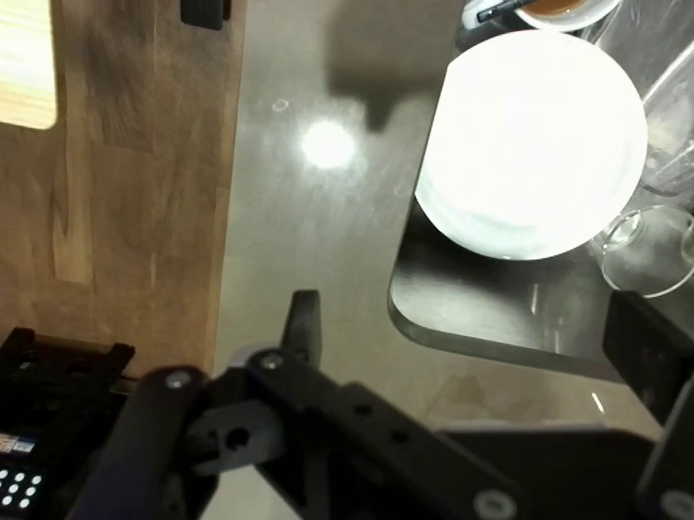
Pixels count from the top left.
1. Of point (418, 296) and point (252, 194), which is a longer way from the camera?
point (418, 296)
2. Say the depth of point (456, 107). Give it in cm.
37.7 centimetres
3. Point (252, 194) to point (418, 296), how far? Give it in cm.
14.1 centimetres
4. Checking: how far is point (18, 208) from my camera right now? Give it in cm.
129.5 centimetres
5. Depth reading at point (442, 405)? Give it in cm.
33.3 centimetres
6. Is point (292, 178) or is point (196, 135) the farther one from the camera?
point (196, 135)
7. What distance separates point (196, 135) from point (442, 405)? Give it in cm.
101.0 centimetres
